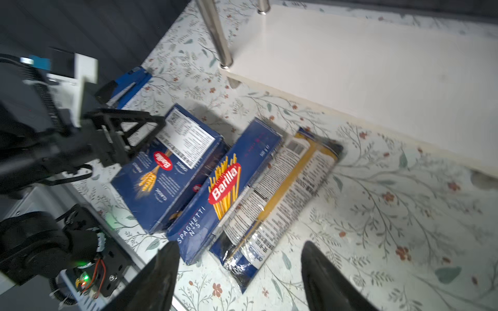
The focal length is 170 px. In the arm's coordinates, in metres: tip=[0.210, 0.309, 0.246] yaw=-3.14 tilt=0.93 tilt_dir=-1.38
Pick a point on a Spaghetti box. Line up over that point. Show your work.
Spaghetti box: pixel (158, 182)
Spot straight below the gripper: (269, 242)
Gap right in the image ≈ -0.184 m
Gap up in the image ≈ 0.091 m
Image right, in the arm's axes = (cos(yaw), sin(yaw)) = (cos(-3.14), sin(-3.14)) = (-1.000, -0.002)
Image up, in the arm's axes = (-sin(yaw), cos(yaw)) = (0.002, -1.000)
Move = gap right * image right + gap up * image up = -0.184 * (-1.000, -0.002) + 0.091 * (0.002, -1.000) = (0.184, -0.091) m
New position = tip + move = (0.210, 0.309) + (0.184, -0.091) = (0.394, 0.218) m
Length of the move = sqrt(0.184^2 + (-0.091)^2) = 0.205 m
Already lined up (within 0.02 m)? 0.205 >= 0.02, so no
